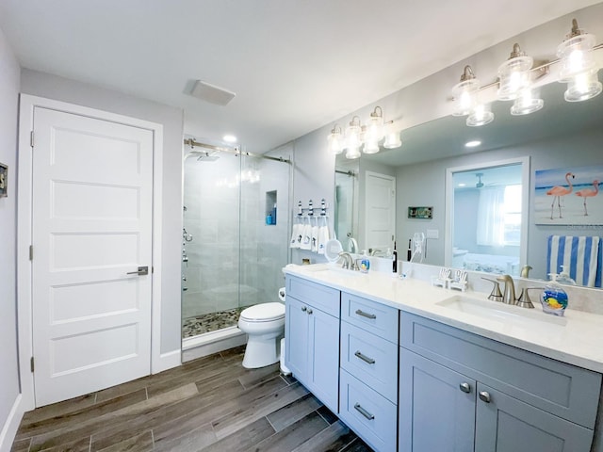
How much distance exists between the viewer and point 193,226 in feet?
10.7

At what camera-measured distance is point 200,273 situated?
336cm

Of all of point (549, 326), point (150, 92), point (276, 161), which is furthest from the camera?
point (276, 161)

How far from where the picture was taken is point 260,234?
371 centimetres

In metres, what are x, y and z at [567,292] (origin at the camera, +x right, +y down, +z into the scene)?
(1.33, 0.33, 1.22)

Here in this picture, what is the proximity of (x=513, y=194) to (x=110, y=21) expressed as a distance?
236 centimetres

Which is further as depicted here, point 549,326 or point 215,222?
point 215,222

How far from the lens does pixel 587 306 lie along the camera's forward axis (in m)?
1.17

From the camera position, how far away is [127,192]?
6.62ft

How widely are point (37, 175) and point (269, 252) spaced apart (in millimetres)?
2396

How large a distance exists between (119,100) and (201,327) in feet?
8.05

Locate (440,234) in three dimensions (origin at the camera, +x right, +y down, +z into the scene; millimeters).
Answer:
(973, 56, 1715)

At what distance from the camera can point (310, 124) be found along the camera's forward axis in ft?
8.42

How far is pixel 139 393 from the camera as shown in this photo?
1.91 meters

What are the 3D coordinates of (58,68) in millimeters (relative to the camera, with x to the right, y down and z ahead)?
(-1655, -1076, 1670)

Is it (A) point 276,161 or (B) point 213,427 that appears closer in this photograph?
(B) point 213,427

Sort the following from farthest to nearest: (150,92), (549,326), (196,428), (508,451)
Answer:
(150,92) → (196,428) → (549,326) → (508,451)

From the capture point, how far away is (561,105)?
1.23 meters

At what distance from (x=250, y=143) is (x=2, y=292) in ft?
8.33

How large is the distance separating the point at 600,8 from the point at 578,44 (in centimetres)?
23

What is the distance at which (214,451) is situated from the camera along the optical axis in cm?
141

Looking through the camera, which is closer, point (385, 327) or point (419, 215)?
point (385, 327)

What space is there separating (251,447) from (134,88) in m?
2.64
